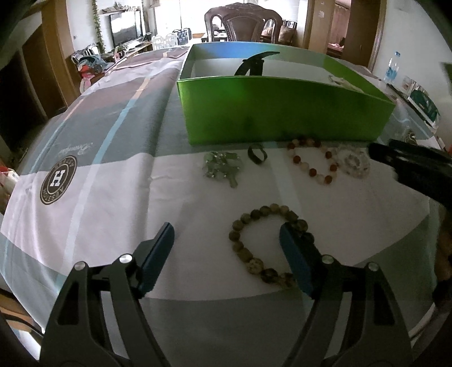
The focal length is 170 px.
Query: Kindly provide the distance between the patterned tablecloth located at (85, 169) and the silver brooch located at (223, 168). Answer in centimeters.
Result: Around 16.9 cm.
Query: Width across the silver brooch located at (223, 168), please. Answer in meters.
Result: It measures about 0.033 m.
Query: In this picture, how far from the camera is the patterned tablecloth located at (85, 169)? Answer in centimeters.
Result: Close to 15.9 cm.
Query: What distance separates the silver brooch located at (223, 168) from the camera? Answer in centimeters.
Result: The depth is 15.3 cm.
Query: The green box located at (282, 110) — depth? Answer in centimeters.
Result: It's roughly 14.8 cm from the lens.
